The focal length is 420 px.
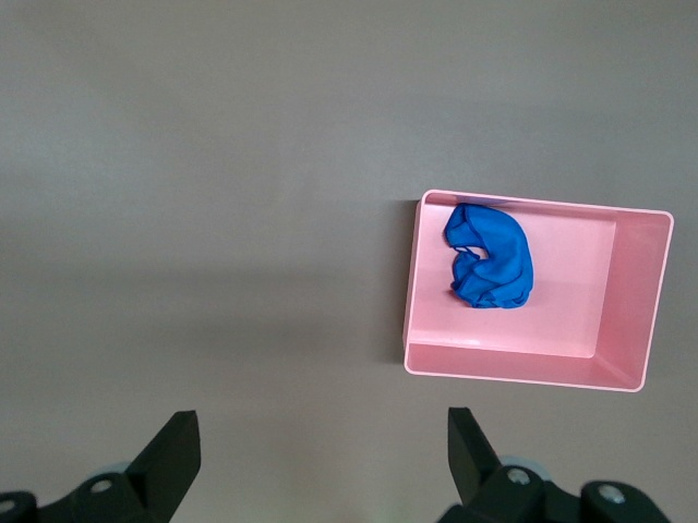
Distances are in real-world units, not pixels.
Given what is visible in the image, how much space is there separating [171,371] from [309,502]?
0.32 m

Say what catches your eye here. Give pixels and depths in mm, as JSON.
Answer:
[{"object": "wad", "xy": [489, 257], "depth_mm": 628}]

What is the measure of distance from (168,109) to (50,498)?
2.209 ft

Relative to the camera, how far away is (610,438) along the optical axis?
68.2 centimetres

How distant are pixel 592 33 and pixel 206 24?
21.93 inches

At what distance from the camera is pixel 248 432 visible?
2.253 ft

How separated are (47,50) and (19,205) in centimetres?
23.4

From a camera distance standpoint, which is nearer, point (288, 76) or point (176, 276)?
point (288, 76)

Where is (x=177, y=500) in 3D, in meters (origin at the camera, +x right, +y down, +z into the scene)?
(-0.053, 0.073, 0.128)

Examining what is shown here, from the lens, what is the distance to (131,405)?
683 millimetres

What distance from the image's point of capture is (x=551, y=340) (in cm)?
65.9

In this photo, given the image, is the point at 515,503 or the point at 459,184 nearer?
the point at 515,503

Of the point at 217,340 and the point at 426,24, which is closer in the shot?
the point at 426,24

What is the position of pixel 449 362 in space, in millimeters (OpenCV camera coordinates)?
(142, 143, 609)

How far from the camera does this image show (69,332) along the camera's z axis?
0.67 meters

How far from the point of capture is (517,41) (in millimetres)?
604

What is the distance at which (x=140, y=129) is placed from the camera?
0.63 m

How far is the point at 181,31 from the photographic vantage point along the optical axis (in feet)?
1.99
